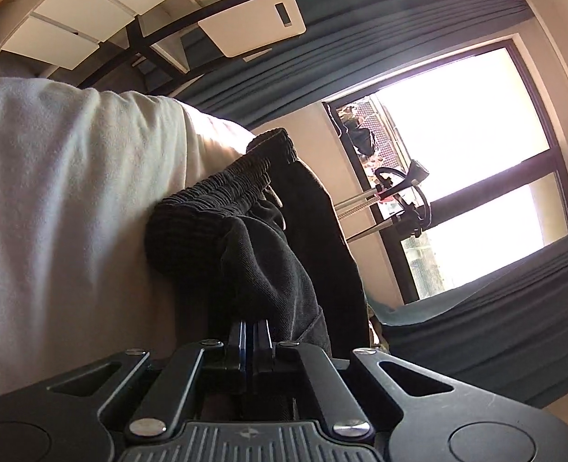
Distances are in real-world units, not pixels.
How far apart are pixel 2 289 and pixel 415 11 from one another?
6.893 ft

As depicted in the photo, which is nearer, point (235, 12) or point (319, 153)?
point (235, 12)

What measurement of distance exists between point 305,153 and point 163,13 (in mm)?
1024

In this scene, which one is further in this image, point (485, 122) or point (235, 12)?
point (485, 122)

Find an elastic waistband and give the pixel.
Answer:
[222, 195]

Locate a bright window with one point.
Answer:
[461, 157]

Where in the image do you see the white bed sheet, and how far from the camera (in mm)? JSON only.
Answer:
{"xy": [22, 194], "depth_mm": 104}

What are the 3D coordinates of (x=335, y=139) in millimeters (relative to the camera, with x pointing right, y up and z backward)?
(285, 494, -1819)

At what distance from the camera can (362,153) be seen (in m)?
1.997

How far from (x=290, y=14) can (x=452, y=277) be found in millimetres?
1687

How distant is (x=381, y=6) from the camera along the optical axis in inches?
62.18

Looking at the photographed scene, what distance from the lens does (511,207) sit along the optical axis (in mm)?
1837

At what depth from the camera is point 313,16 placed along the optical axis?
1.645 meters

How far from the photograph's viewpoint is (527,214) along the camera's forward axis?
1.819m

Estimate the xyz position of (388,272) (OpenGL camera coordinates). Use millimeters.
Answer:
(595, -230, -1894)

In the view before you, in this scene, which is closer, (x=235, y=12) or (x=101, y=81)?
(x=235, y=12)

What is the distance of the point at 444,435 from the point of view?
0.176ft

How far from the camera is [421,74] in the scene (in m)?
1.837

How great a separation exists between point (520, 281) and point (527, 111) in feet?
3.577

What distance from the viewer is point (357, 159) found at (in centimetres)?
189.5
